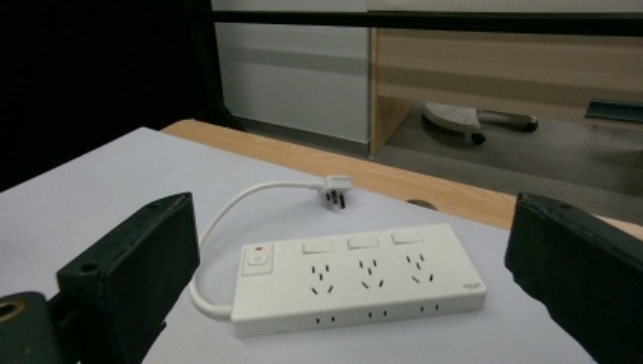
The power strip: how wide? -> The true width of the power strip is 0.085 m.
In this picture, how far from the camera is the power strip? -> The camera's distance to the power strip comes out to 0.291 m.
